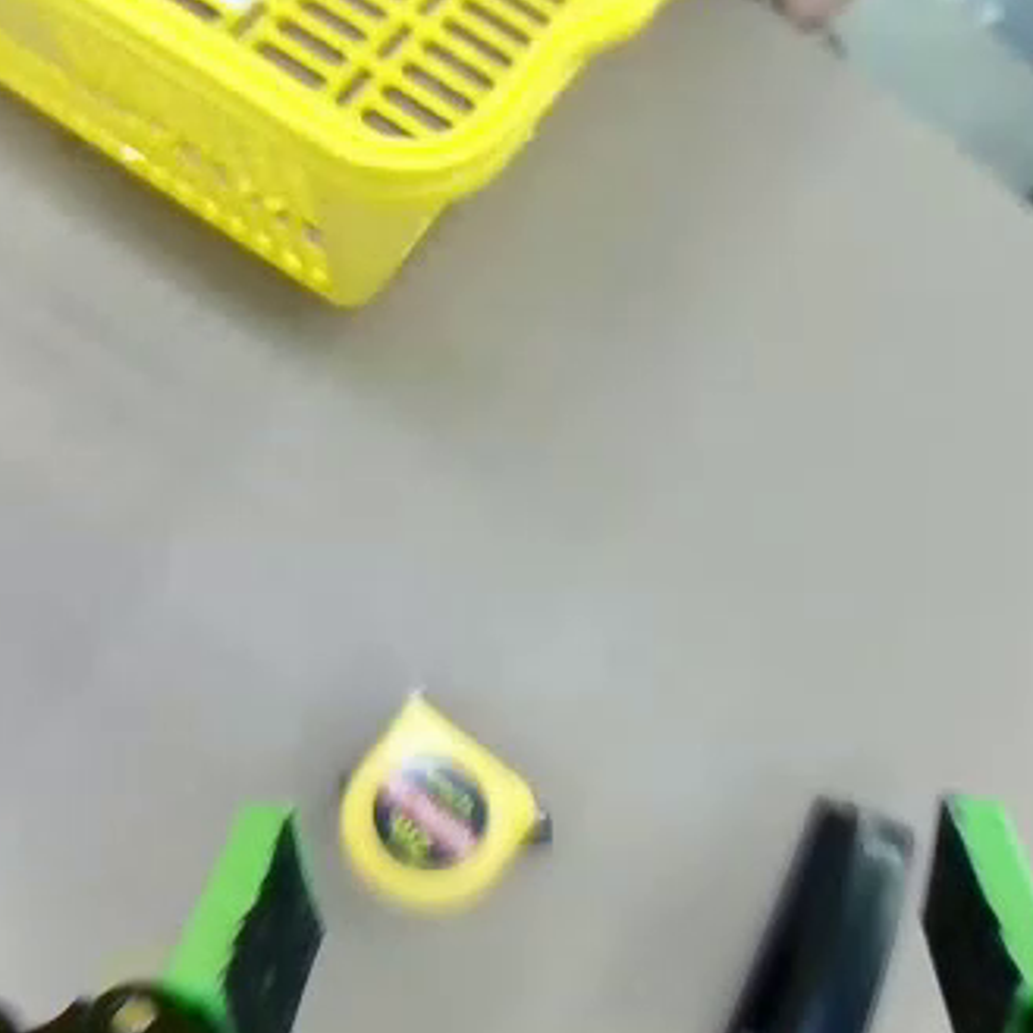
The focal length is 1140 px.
Can you estimate how wide the tape measure located at (438,817) actually is in inches?
Answer:
2 in
How far from the camera would you say the tape measure located at (438,817) is in inches?
Answer:
14 in
